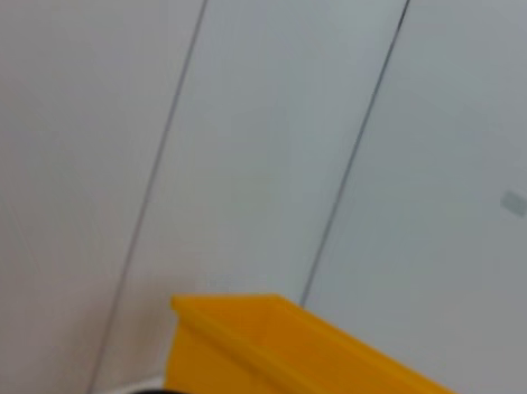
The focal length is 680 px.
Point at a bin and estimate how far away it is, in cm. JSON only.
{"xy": [308, 365], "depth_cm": 57.8}
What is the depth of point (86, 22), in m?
0.454
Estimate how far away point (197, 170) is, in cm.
61.1
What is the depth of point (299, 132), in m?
0.742
